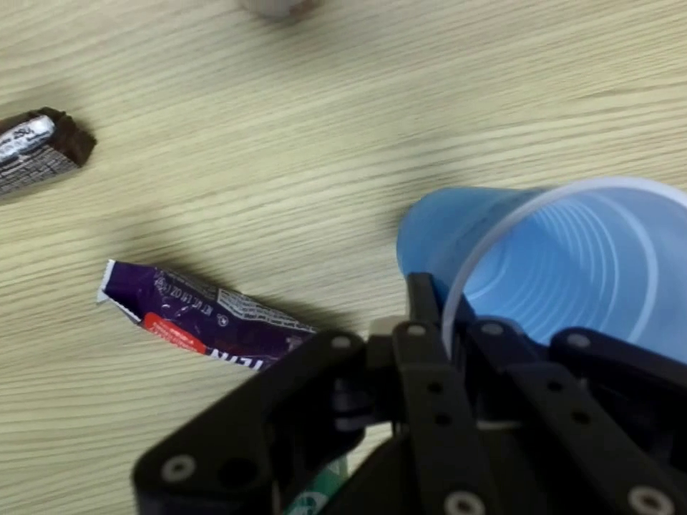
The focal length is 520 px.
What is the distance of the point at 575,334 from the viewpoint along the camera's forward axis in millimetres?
123

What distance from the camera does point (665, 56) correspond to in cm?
27.4

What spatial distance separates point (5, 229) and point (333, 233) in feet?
0.577

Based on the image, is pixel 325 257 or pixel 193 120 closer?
pixel 193 120

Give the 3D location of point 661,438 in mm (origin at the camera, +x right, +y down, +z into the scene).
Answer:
(63, 36, 106)

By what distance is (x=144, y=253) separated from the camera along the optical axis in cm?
28.7

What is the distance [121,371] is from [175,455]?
248mm

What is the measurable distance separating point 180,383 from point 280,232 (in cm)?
11.4

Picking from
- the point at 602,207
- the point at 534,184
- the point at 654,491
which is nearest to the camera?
the point at 654,491

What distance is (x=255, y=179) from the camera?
10.97 inches

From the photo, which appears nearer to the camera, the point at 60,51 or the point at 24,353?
the point at 60,51

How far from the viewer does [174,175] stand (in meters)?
0.274

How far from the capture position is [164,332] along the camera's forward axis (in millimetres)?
268

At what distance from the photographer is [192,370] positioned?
0.314m

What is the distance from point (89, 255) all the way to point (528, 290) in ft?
0.746

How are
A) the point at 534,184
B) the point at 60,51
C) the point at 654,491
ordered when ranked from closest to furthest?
1. the point at 654,491
2. the point at 60,51
3. the point at 534,184

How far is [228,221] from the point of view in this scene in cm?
28.5

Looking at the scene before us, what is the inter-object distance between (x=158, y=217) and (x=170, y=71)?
2.98 inches

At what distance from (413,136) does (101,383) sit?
23.2cm

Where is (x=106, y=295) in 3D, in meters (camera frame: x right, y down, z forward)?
(-0.121, 0.020, 0.265)

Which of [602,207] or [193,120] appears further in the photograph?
[193,120]

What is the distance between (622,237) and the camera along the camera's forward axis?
0.183 metres

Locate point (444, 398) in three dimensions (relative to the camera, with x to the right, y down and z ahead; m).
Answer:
(0.018, 0.026, 0.096)
